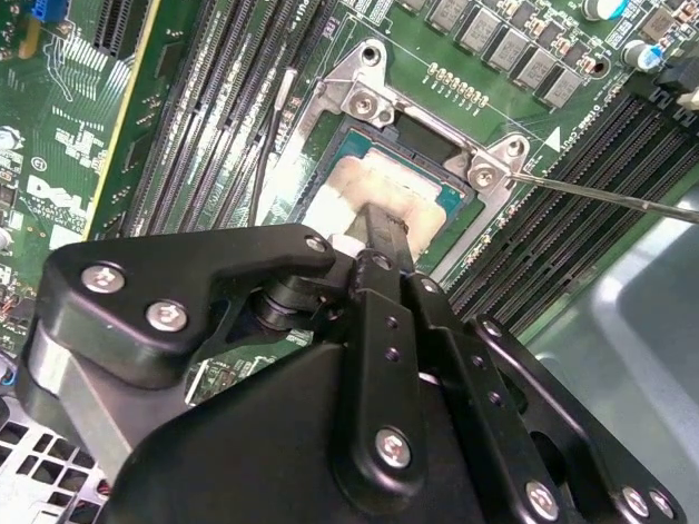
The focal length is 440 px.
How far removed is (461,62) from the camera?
0.13 m

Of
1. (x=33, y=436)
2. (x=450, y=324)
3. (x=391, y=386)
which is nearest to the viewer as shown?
(x=391, y=386)

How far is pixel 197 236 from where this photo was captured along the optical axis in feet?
0.31

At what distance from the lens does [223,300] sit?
0.10 metres

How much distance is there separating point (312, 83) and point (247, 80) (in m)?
0.02

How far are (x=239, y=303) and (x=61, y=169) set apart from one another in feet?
0.33

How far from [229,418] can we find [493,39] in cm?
12.2

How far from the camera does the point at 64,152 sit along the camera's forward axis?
15.1 cm

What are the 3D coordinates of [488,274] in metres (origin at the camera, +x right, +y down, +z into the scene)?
(0.054, 0.005, 0.173)

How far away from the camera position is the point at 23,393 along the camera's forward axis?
78 millimetres

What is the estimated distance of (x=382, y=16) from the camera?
0.13 metres

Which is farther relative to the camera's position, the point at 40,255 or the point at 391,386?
the point at 40,255

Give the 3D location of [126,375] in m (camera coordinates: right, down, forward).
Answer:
(-0.035, 0.018, 0.068)

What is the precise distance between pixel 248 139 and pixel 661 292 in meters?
0.15

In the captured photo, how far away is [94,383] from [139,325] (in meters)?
0.01

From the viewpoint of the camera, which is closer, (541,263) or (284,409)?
(284,409)

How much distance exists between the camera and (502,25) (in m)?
0.12

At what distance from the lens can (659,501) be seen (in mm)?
87

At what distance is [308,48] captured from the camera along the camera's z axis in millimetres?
132

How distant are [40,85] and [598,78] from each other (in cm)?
17.7

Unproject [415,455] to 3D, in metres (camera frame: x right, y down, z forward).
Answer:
(0.010, 0.029, 0.066)

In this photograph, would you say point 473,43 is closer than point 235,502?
No

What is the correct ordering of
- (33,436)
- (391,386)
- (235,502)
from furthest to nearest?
(33,436)
(391,386)
(235,502)
